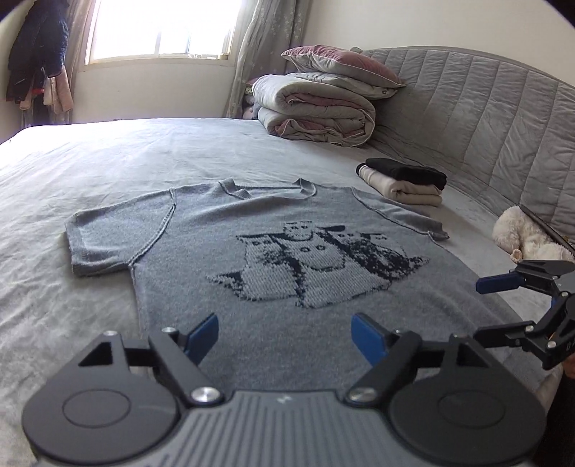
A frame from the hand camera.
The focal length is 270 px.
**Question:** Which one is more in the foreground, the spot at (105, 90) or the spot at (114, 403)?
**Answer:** spot at (114, 403)

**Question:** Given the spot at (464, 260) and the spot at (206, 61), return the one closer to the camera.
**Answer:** spot at (464, 260)

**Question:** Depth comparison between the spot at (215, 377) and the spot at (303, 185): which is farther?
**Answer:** spot at (303, 185)

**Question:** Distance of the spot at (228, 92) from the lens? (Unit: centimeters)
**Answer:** 209.1

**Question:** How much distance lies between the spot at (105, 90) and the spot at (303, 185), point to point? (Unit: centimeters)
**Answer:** 231.8

